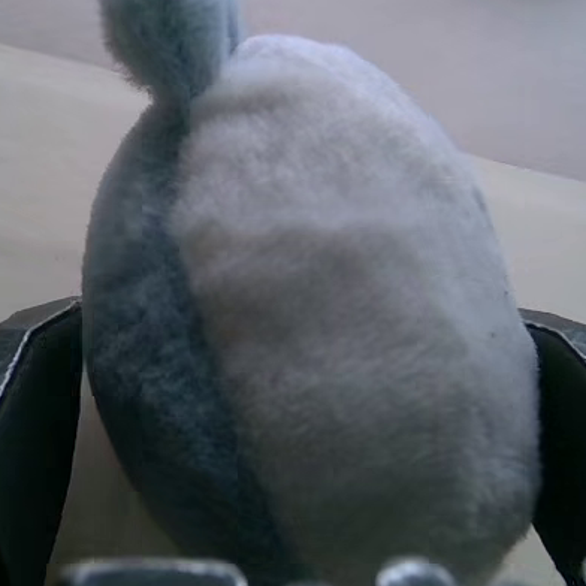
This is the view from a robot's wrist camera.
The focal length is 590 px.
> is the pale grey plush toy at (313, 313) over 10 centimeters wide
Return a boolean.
False
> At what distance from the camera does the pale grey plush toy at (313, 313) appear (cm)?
6.8
